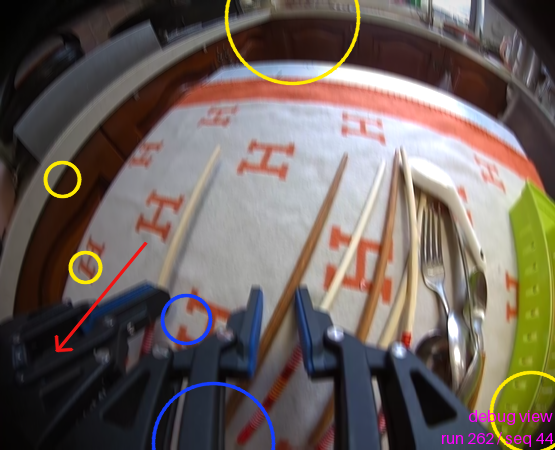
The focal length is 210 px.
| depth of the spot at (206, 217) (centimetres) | 16 |
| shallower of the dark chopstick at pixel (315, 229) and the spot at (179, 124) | dark chopstick at pixel (315, 229) |
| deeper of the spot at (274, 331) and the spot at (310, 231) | spot at (310, 231) |
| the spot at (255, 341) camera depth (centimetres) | 8 |
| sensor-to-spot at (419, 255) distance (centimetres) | 13 |
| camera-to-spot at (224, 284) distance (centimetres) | 14 |
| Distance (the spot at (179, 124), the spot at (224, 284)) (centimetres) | 24 |
